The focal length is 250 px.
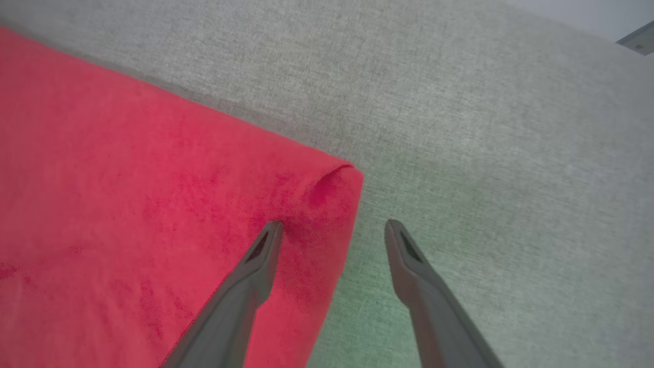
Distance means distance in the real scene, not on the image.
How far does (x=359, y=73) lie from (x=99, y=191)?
15.5cm

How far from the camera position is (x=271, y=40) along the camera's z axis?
0.149 meters

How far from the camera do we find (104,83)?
132 millimetres

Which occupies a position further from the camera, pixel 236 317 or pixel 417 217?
pixel 417 217

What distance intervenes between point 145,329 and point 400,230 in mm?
132

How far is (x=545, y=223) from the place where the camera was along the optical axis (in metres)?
0.143

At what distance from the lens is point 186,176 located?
0.127 m

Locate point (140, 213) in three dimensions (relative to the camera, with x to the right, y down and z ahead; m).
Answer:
(-0.095, 0.016, 0.127)

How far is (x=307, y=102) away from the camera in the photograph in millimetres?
145

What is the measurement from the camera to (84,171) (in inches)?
5.04

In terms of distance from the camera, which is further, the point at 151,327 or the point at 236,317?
the point at 151,327

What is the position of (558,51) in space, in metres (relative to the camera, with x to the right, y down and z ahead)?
(0.149, -0.085, 0.155)

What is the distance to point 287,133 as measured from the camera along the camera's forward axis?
0.143m

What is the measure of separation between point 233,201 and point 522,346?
178mm

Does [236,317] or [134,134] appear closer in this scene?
[236,317]

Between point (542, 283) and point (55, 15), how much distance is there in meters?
0.342

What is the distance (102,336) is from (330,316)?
0.116 meters

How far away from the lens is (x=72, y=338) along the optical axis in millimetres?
121

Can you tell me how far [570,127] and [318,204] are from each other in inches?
6.42

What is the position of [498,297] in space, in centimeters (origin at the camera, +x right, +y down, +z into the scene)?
(9.7, 6.4, 13.9)

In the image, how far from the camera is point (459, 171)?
144mm
